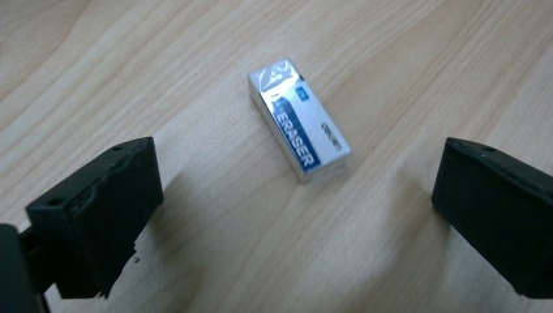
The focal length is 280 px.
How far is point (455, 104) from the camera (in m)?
0.11
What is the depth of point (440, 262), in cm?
8.7
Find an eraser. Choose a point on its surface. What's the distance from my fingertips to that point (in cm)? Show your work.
Where the fingertips would meet: at (302, 172), depth ≈ 11.2 cm
Eraser: at (298, 118), depth ≈ 9.3 cm
Ahead = object depth − fingertip depth = 9.3 − 11.2 = -1.9 cm
Right of the fingertips ≈ -0.3 cm
Down from the fingertips ≈ -1.9 cm
Total distance = √(ahead² + right² + down²) = √((-1.9)² + (-0.3)² + (-1.9)²) = 2.7 cm
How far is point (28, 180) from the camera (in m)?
0.10
